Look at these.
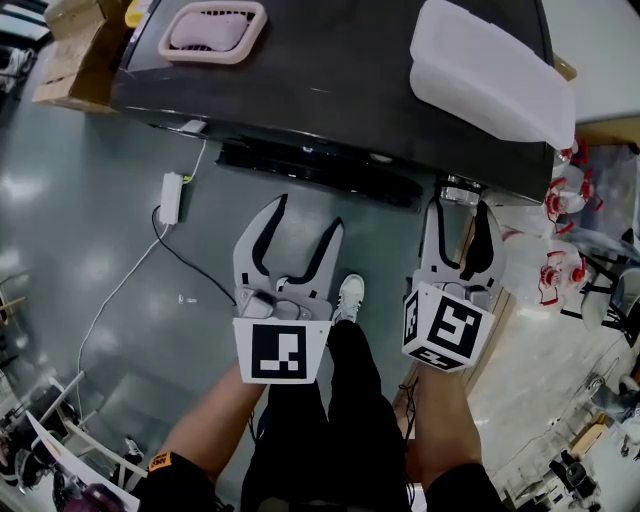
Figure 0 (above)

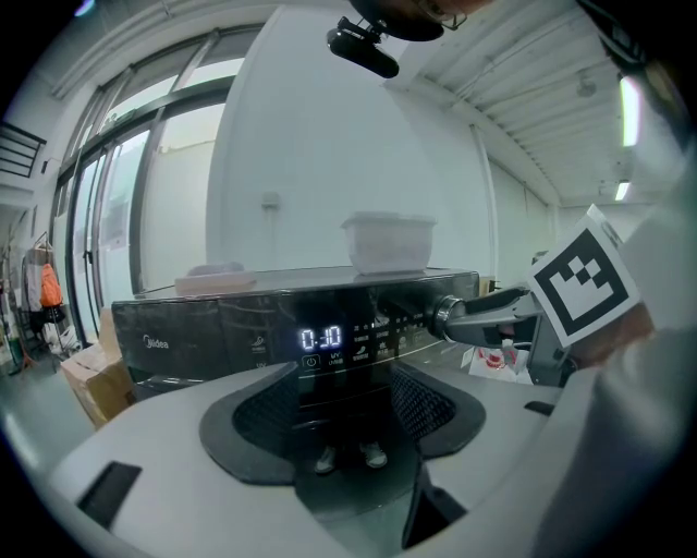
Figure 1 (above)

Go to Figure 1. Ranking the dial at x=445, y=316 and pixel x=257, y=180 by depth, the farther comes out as pixel x=257, y=180.
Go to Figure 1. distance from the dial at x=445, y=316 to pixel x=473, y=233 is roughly 1477 millimeters
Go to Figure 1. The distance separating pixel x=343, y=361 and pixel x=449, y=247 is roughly 1301 millimeters.
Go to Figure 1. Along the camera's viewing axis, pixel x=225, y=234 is 763 millimeters out.
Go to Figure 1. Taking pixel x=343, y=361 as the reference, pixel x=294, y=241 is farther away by 702 millimeters.
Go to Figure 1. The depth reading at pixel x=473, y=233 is 1215 millimeters.
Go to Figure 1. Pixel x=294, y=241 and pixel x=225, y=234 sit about 390 millimeters from each other.
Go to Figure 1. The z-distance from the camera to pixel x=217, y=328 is 135 millimeters.
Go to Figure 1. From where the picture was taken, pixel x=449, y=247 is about 1147 millimeters away.
